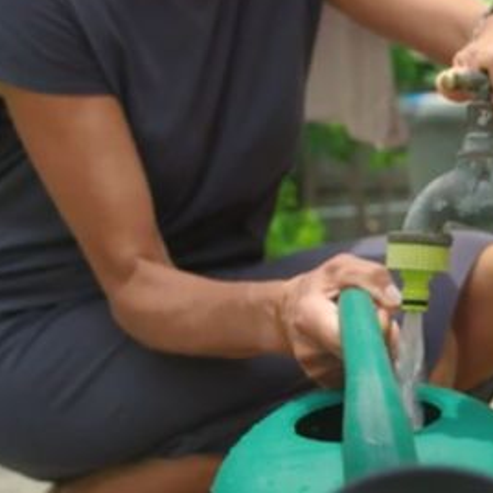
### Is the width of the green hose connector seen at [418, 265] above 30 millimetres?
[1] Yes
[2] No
1

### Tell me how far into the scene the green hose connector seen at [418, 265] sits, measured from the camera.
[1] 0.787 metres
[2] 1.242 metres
2

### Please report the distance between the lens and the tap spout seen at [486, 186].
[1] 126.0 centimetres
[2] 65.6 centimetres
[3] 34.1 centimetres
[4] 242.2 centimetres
1

